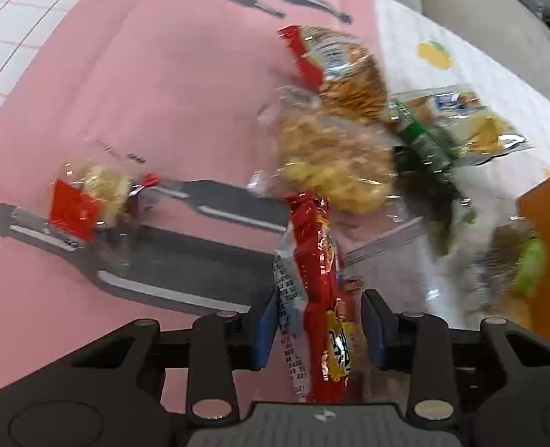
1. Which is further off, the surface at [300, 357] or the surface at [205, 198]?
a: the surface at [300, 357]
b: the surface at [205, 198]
b
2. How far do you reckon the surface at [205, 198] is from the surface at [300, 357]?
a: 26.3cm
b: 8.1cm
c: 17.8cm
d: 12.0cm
d
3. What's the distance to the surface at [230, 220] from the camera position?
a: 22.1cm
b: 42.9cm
a
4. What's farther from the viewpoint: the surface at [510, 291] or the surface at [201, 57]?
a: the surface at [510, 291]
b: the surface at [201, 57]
b
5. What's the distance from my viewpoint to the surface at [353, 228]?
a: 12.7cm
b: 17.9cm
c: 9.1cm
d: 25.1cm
d
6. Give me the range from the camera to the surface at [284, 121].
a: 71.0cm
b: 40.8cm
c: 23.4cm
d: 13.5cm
c
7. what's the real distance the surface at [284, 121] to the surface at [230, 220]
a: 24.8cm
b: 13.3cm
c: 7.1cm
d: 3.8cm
c
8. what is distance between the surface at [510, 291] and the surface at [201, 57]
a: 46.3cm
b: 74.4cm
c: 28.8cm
c
